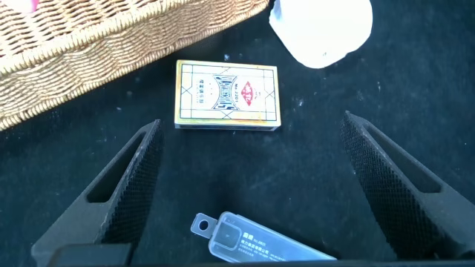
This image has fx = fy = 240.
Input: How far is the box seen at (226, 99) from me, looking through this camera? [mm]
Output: 218 mm.
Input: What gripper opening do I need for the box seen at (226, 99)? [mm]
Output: 63 mm.
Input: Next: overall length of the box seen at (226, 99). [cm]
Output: 9.4 cm.
